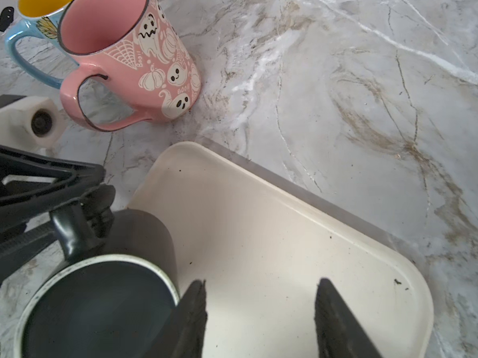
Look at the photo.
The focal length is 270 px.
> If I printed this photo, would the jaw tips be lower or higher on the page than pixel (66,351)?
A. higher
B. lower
A
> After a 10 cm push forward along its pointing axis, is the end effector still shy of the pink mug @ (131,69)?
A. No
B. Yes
B
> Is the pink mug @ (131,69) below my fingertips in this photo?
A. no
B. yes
A
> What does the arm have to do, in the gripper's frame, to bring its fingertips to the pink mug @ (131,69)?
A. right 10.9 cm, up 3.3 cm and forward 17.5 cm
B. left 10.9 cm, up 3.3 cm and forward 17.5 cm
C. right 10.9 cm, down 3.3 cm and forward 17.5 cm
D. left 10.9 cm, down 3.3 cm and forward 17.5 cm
B
